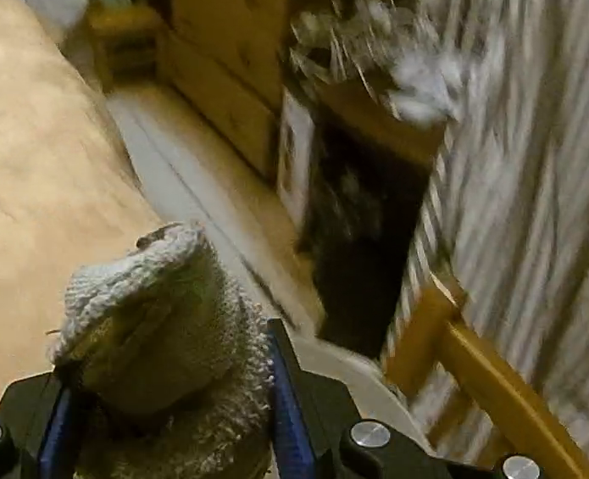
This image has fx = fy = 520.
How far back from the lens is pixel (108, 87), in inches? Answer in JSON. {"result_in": 71.5}
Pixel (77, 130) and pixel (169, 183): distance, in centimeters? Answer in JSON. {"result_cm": 86.1}
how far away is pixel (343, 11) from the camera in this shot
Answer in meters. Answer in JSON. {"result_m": 1.051}
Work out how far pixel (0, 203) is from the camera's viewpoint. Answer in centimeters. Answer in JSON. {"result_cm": 42.1}
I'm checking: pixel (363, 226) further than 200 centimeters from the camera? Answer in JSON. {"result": false}
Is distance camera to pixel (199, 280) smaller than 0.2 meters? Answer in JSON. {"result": true}
